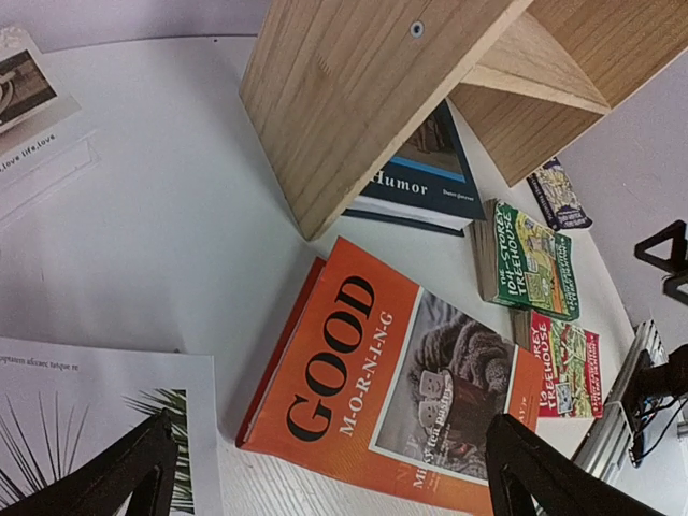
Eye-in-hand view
Suppose the picture is shown in a mirror. Does the small white book at (72, 400) then appear on the right?
A: yes B: no
Answer: A
With the gripper at the image centre, which of its sides is more likely to bump the small white book at (72, 400), left or right?
A: right B: left
Answer: B
Suppose the orange book at (383, 389) were placed in the small white book at (72, 400)'s spot. Would it appear larger in the camera image than it does now?
A: yes B: no
Answer: A
